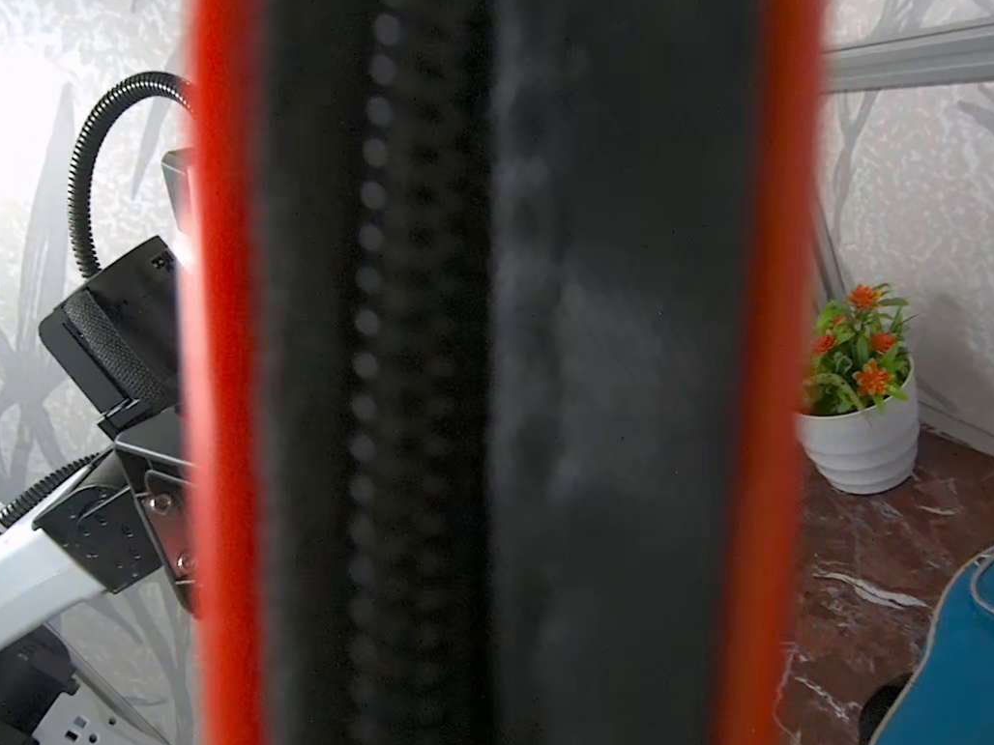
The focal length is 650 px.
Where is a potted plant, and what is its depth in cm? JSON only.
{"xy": [861, 425], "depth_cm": 63.6}
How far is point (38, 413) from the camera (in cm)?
69.8
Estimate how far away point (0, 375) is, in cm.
67.9
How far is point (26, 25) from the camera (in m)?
0.59
